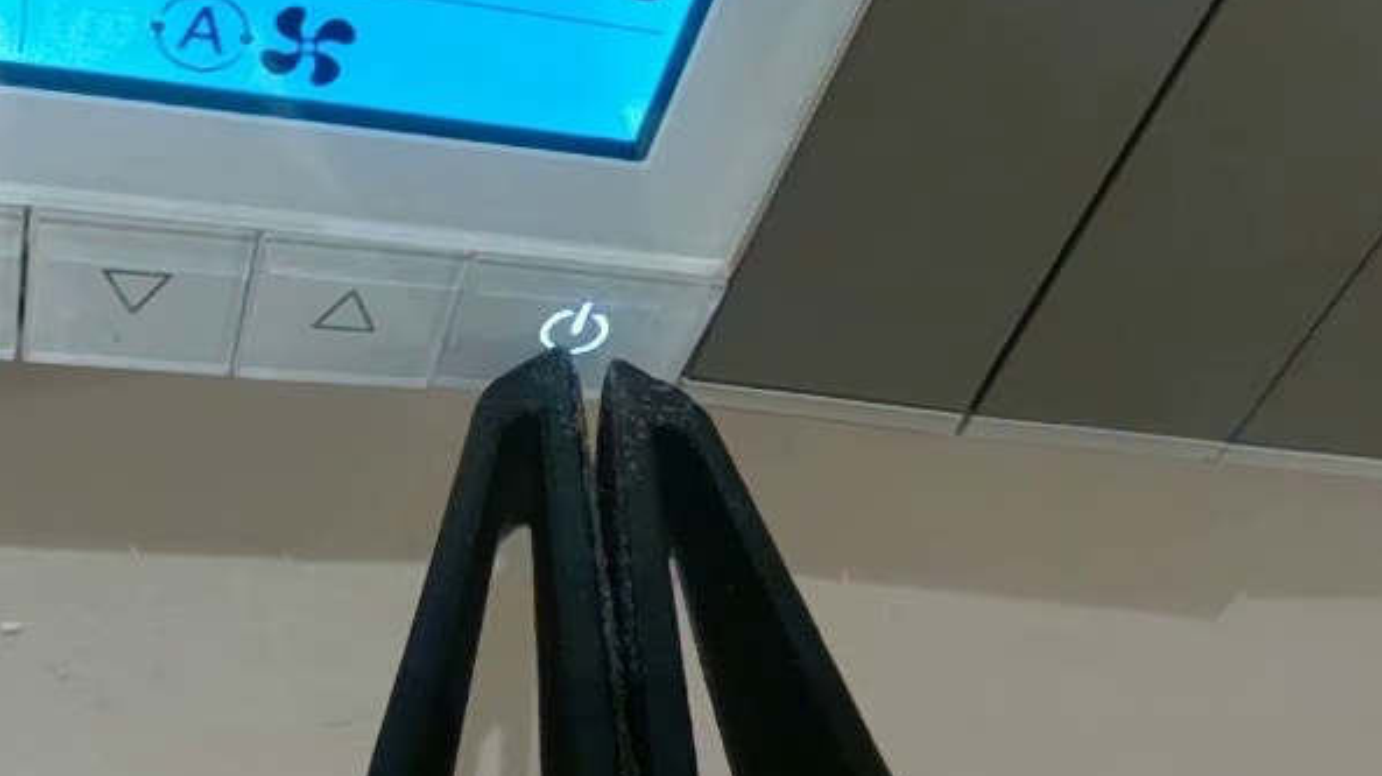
### In three-dimensional space, how far apart are the panel and the power button, in metres? A rough figure will do.
0.04 m.

### check: width of the buttons < 0.04 m? Return a boolean.
True

